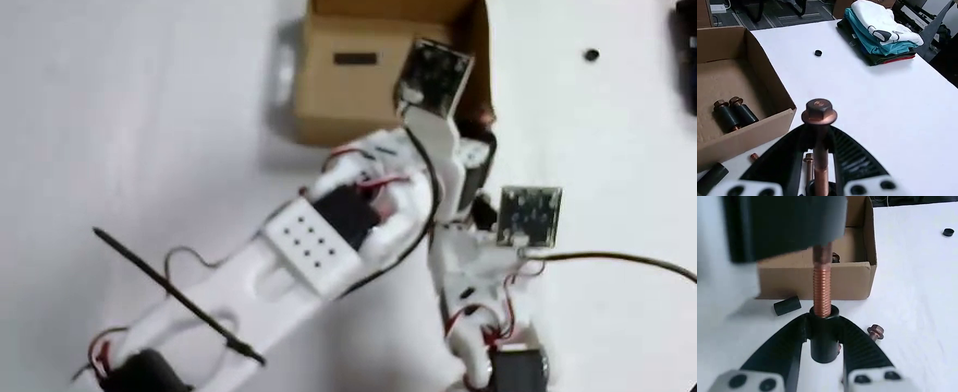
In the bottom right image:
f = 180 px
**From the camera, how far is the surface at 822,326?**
11.8cm

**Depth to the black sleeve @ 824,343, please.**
12.4cm

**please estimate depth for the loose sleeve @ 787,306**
24.2cm

